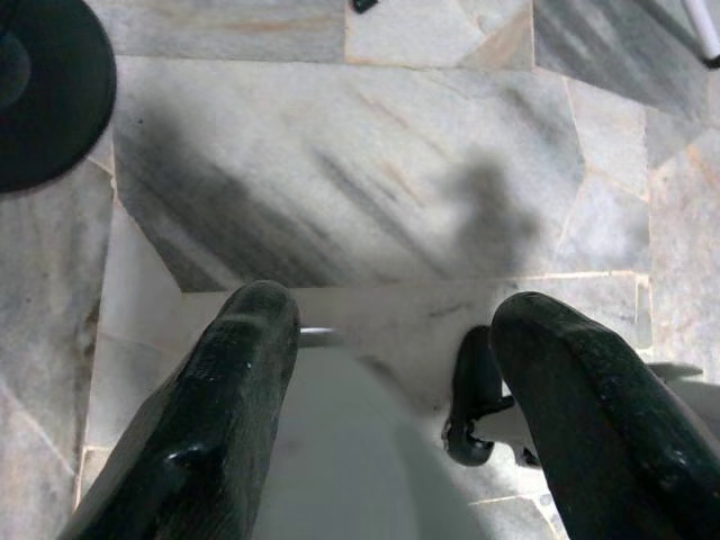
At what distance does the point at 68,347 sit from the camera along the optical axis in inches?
22.79

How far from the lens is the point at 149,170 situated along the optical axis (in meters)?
0.61

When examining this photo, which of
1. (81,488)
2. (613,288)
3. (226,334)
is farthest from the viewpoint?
(613,288)

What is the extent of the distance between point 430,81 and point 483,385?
1.437ft

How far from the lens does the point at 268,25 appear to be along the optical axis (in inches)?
25.16

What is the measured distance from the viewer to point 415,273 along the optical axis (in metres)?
0.66

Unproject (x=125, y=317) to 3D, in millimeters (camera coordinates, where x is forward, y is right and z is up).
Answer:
(590, -308, -64)

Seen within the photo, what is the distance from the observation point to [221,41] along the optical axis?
63.0 centimetres

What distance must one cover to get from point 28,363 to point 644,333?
0.87 metres

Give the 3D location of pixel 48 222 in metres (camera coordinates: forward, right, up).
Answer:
(0.585, -0.404, 0.058)

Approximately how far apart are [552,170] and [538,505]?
49.6 cm

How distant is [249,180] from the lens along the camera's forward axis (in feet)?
2.05

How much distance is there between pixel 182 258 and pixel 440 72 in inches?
17.71

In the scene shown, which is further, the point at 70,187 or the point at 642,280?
the point at 642,280

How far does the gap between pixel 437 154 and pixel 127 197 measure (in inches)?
16.81

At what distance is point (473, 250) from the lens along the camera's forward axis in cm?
66.9

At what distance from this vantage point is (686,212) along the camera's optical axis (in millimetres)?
740

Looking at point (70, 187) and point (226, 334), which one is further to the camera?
point (70, 187)

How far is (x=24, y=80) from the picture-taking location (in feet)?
1.87

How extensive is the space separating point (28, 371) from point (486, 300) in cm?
61.0

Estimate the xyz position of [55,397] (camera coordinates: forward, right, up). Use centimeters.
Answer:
(57.4, -38.8, -16.3)

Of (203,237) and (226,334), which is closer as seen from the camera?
(226,334)

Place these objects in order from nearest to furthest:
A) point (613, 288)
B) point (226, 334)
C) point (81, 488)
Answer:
1. point (226, 334)
2. point (81, 488)
3. point (613, 288)
